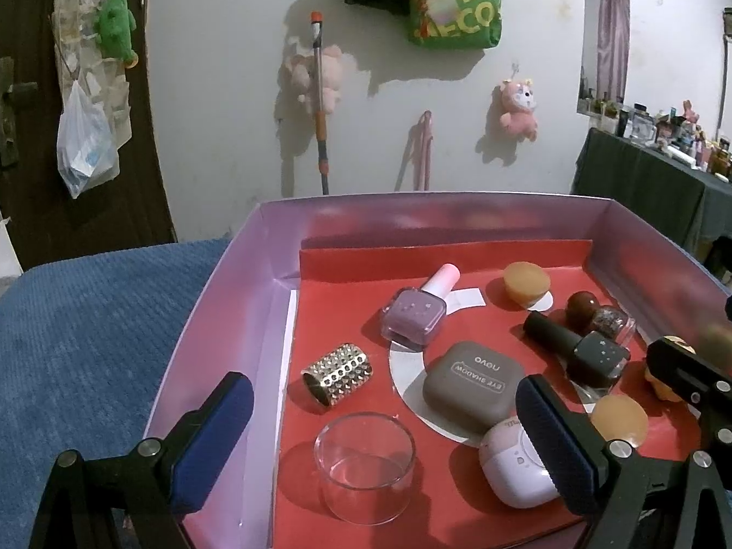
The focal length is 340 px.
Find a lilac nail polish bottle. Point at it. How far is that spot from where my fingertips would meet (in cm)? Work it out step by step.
Where the fingertips would meet: at (381, 370), depth ~ 13.1 cm
Lilac nail polish bottle: at (413, 314), depth ~ 20.5 cm
Forward = object depth - fingertip depth = 20.5 - 13.1 = 7.4 cm
Right of the fingertips ~ 2.0 cm
Down from the fingertips ~ -1.5 cm
Straight-line distance = sqrt(forward**2 + right**2 + down**2) = sqrt(7.4**2 + 2.0**2 + (-1.5)**2) = 7.8 cm
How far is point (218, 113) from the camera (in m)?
1.028
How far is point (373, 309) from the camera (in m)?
0.237
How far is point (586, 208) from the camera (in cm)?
26.1
